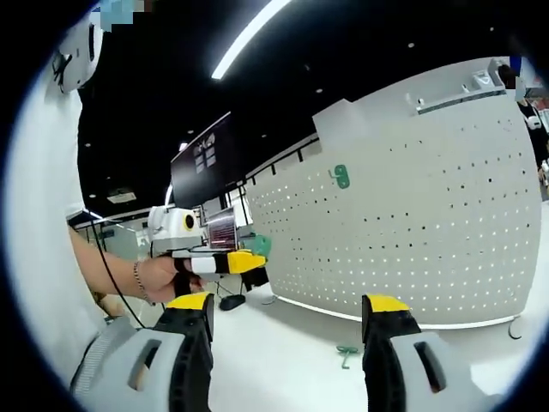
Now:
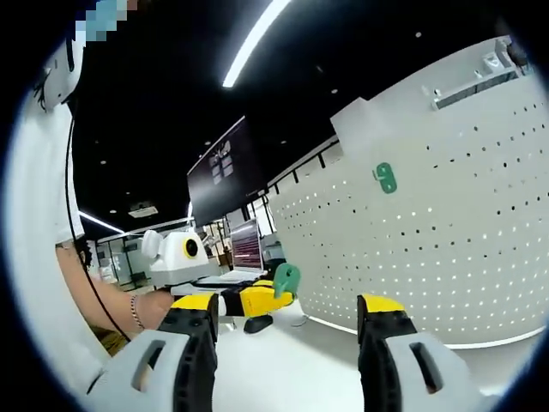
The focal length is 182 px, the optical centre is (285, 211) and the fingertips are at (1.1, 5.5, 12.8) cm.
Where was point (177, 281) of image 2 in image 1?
[177, 247]
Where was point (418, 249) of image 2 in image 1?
[379, 234]
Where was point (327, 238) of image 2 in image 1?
[297, 223]
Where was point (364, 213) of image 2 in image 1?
[330, 203]
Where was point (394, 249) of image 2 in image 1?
[358, 233]
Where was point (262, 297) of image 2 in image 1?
[244, 258]
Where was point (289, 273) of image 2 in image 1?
[260, 242]
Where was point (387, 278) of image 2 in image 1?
[352, 258]
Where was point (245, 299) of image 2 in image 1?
[231, 259]
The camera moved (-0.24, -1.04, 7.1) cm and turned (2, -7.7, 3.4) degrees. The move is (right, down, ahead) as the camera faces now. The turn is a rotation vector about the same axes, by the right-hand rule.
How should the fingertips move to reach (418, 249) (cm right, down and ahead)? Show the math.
In image 1: (379, 234)
Lens distortion: too large to triangulate
Estimated depth ≈ 20.6 cm
Right of the camera ≈ 19.1 cm
Down from the camera ≈ 5.5 cm
Offset = (right, down, depth) − fingertips = (19.1, 5.5, 20.6) − (1.1, 5.5, 12.8) = (18.0, 0.0, 7.8) cm
Between the fingers? no
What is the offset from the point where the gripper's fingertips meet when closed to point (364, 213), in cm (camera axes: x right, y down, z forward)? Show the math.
In image 1: (330, 203)
Lens distortion: too large to triangulate
Estimated depth ≈ 27.7 cm
Right of the camera ≈ 12.9 cm
Down from the camera ≈ 0.3 cm
Offset = (right, down, depth) − fingertips = (12.9, 0.3, 27.7) − (1.1, 5.5, 12.8) = (11.8, -5.2, 14.9) cm
Between the fingers? no
